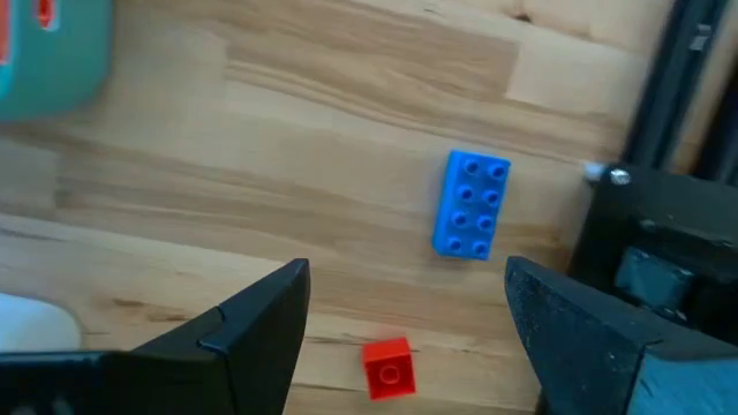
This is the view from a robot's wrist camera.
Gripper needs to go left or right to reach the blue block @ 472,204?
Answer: right
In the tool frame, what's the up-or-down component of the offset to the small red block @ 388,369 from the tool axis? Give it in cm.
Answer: down by 13.0 centimetres
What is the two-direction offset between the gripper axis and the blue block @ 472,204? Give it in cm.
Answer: right by 4.8 centimetres / down by 2.2 centimetres
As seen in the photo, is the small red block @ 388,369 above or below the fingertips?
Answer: below
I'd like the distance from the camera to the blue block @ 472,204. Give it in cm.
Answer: 22.9 centimetres
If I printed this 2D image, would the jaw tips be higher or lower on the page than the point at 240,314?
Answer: higher
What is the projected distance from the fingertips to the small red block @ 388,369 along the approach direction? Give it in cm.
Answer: 9.8 centimetres
